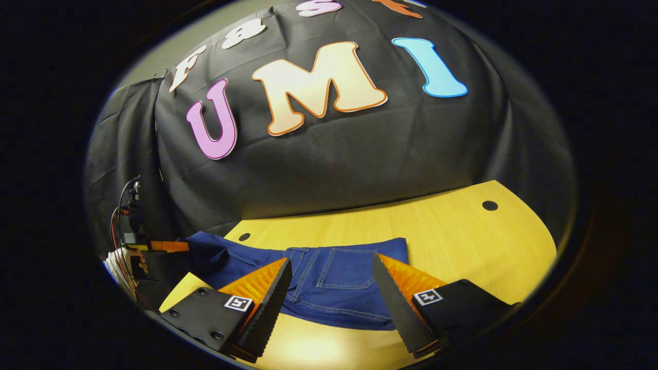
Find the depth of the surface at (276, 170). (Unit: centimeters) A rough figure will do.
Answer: 53 cm
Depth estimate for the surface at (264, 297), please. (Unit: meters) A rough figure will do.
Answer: 0.07 m
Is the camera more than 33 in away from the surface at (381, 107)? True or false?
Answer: false
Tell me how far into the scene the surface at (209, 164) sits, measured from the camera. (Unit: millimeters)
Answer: 559 mm
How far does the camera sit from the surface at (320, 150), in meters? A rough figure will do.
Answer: 0.47 m
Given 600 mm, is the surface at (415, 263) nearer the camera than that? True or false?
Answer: true
